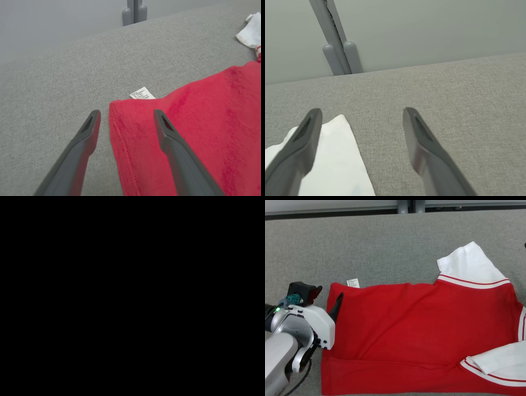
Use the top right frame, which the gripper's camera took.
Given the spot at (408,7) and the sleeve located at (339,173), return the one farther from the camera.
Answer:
spot at (408,7)
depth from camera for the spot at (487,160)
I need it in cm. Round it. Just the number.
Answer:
21
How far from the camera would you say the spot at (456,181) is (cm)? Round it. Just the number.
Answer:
7
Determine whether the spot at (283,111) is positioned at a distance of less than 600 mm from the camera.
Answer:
Yes
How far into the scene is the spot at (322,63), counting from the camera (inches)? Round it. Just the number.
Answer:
26
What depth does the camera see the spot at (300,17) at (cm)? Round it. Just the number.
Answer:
53
